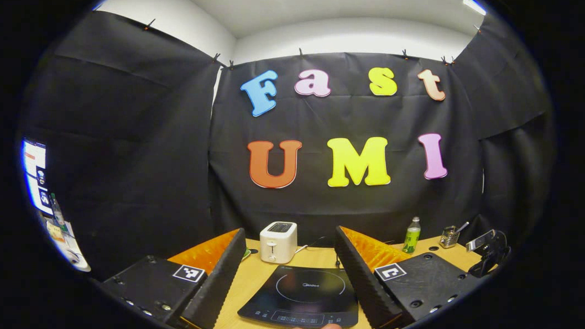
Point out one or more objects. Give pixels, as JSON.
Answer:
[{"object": "cooktop", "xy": [306, 292]}]

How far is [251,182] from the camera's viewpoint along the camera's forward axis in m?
0.992

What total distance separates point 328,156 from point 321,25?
2.251 meters

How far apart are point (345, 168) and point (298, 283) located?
690mm

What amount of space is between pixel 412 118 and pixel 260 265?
1.181 m

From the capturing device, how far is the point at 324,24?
1.665 meters

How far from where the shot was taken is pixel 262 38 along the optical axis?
188.9 cm

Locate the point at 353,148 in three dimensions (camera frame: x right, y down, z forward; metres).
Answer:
(0.335, -0.098, 0.932)

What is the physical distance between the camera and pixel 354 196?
887 mm

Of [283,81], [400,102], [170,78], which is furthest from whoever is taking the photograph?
[283,81]

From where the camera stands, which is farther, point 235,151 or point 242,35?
point 242,35

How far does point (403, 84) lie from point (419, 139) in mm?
457

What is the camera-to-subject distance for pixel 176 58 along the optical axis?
0.738 m

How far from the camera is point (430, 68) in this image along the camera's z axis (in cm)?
85.3

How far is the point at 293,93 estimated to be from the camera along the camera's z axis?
3.422 ft

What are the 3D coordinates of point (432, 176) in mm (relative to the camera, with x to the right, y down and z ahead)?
(811, 93, 791)

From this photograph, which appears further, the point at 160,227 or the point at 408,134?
the point at 408,134

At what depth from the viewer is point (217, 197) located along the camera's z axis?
3.271ft
